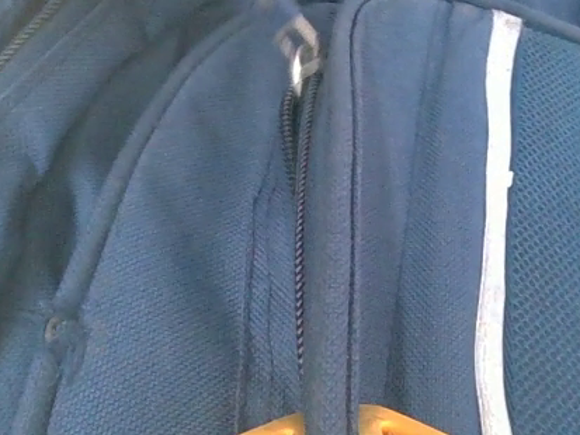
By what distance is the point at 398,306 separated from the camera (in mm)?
123

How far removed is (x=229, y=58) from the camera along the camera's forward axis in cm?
14.2

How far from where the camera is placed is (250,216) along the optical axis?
12.6cm

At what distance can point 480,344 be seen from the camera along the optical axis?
12.2 centimetres

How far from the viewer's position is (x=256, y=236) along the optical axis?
0.406 feet

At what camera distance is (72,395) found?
108 millimetres

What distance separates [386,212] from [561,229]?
0.162ft

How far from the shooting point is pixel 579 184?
146 mm

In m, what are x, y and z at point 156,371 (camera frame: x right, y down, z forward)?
(-0.026, 0.031, 0.111)

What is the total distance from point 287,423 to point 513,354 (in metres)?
0.065

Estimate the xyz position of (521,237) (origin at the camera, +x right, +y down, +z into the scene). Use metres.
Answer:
(0.058, 0.005, 0.135)

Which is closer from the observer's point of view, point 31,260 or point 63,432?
point 63,432

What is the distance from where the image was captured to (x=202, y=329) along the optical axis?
0.116 meters

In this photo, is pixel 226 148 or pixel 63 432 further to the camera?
pixel 226 148

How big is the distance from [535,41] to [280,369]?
12.3 centimetres

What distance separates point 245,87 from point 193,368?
6.8cm

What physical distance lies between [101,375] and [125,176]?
4.4cm

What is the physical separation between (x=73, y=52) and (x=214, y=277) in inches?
2.70

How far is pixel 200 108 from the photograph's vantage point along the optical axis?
0.136m

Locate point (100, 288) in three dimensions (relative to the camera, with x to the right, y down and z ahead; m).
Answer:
(-0.039, 0.015, 0.116)

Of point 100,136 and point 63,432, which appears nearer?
point 63,432
